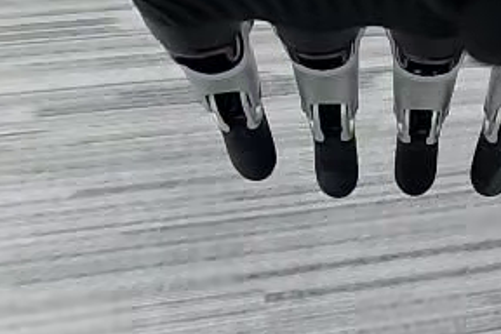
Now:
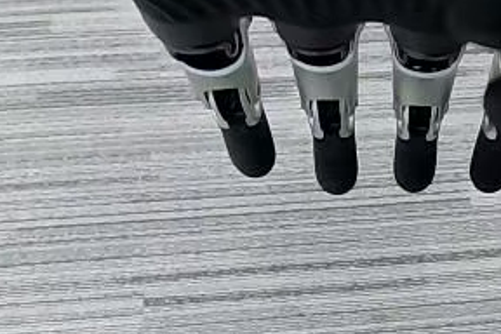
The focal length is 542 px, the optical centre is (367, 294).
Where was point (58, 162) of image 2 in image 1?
[152, 162]
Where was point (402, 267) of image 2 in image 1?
out of view
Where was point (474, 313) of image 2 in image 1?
out of view
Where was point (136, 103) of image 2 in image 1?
hidden
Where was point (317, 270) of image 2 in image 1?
[429, 255]
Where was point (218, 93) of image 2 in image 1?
on the gripper
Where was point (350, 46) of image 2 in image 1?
on the gripper
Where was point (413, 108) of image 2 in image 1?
on the gripper
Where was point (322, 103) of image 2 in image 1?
on the gripper
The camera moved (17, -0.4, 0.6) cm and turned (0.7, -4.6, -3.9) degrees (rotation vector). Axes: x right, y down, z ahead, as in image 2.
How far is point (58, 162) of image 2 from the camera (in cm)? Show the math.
Same point in image 1: (152, 162)
Lens distortion: small
With the camera's turn undone = (152, 162) rotated by (-0.7, 4.6, 3.9) degrees = (210, 160)
Disparity in x = 210 - 58 = 152 px
Pixels from centre = 210 - 367 = -157 px
Depth = (focal length * move right - pixels from centre * move ahead) / disparity = (542 * 17 - (-157) * 0.6) / 152 = (9214 - (-94.2)) / 152 = 9308.2 / 152 = 61.2 cm
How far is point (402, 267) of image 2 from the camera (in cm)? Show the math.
Same point in image 1: out of view, so can't triangulate
Estimated depth: about 58.0 cm
